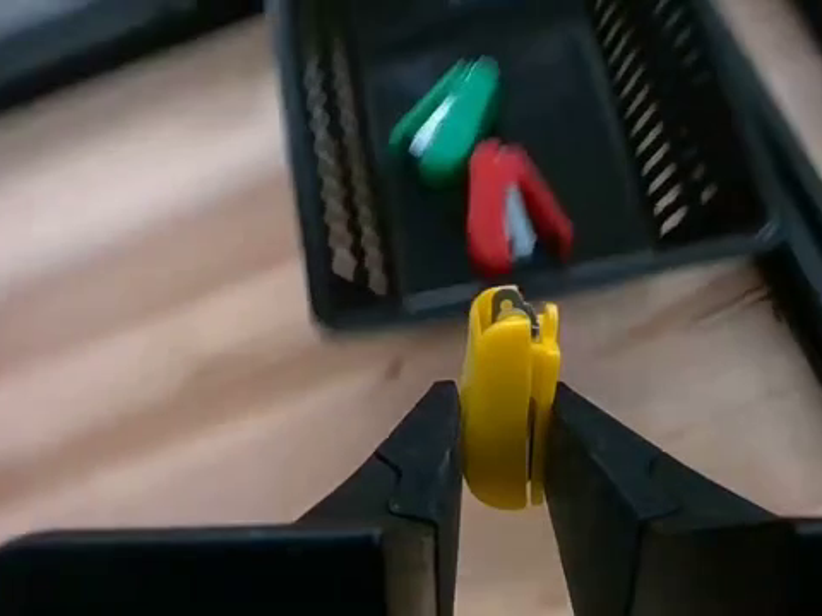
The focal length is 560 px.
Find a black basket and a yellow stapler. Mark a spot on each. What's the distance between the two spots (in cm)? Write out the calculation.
Black basket: pixel (345, 281), depth: about 14.2 cm
Yellow stapler: pixel (507, 402), depth: about 9.3 cm
Gap in the image plane: about 4.3 cm
Depth gap = 14.2 - 9.3 = 4.9 cm
Straight-line distance = sqrt(gap in the image plane^2 + depth gap^2) = sqrt(4.3^2 + 4.9^2) = 6.5 cm
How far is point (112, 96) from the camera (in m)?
0.199
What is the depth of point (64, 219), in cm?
19.1
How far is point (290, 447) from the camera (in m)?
0.168
